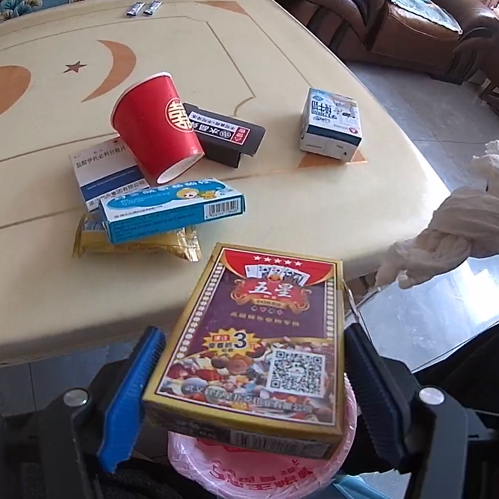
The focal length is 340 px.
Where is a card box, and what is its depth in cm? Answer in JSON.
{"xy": [256, 339], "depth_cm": 11.0}
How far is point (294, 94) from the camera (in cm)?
44.7
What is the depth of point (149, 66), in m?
0.43
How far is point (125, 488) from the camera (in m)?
0.27
